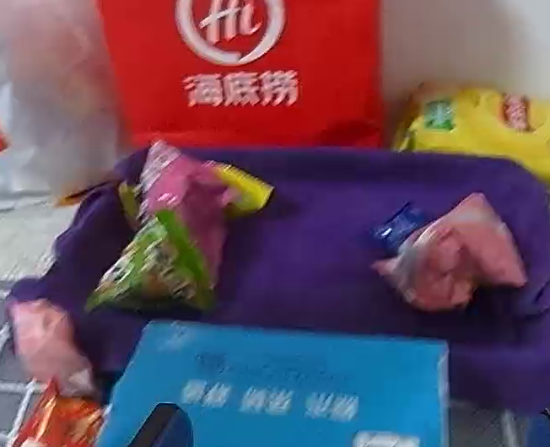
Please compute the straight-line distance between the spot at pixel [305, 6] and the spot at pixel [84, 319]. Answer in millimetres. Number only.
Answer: 262
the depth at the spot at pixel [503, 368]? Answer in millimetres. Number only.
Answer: 237
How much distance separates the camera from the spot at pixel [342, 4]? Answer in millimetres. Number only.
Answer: 351
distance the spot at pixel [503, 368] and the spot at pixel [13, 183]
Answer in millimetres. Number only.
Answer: 458
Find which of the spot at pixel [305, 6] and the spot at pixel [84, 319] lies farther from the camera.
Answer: spot at pixel [305, 6]
